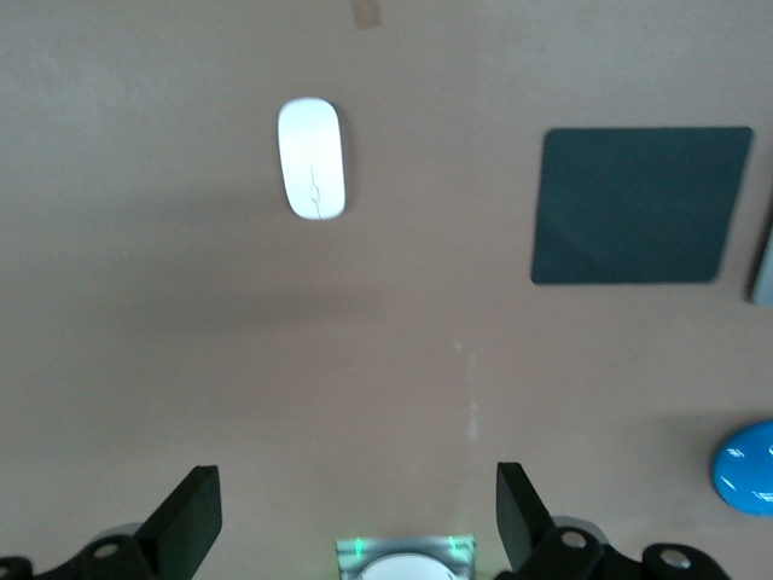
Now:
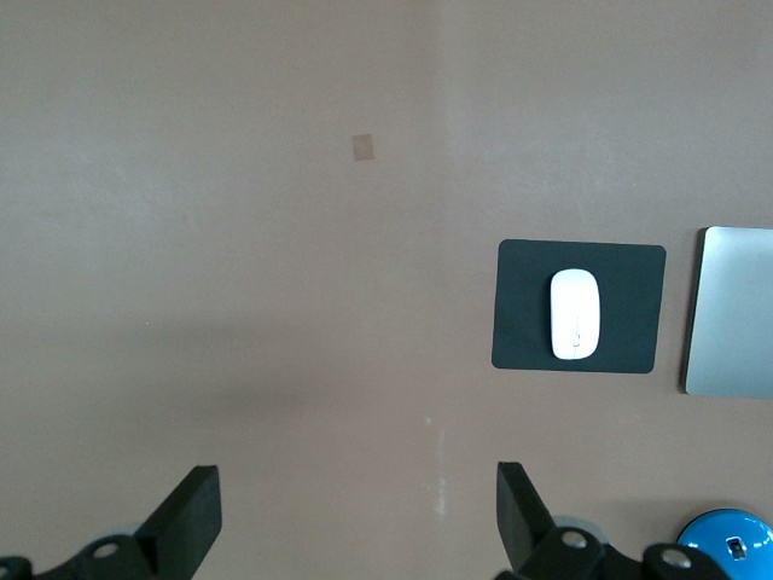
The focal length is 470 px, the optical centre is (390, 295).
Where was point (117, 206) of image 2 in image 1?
[58, 109]
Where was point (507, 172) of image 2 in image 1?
[559, 35]
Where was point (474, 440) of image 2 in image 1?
[508, 362]
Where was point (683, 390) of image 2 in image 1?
[749, 301]
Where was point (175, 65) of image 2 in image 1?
out of view
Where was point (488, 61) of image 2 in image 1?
out of view
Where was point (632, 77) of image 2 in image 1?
out of view
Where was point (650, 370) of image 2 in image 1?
[713, 278]
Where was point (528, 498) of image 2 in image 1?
on the gripper
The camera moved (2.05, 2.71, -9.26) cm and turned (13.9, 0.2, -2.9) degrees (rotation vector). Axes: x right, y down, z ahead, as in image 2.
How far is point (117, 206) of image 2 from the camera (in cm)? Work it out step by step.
Same point in image 1: (58, 109)
Lens distortion: small
With the camera's turn undone = (58, 109) rotated by (-13.9, -0.2, 2.9) degrees = (84, 216)
Shift in x = 84 - 117 = -33 px
Pixels from centre = 84 - 390 = -306 px
Depth = (focal length · move right - pixels from centre · move ahead) / shift = (470 · 2.05 - (-306) · (-9.26)) / (-33) = (963.5 - 2833.56) / (-33) = -1870.06 / (-33) = 56.7 cm
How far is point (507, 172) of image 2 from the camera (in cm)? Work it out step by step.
Same point in image 1: (559, 35)
Lens distortion: small
With the camera's turn undone = (559, 35) rotated by (-13.9, -0.2, 2.9) degrees = (551, 176)
Shift in x = 551 - 507 = 44 px
Pixels from centre = 551 - 390 = 161 px
Depth = (focal length · move right - pixels from centre · move ahead) / shift = (470 · 2.05 - 161 · (-9.26)) / 44 = (963.5 - (-1490.86)) / 44 = 2454.36 / 44 = 55.8 cm
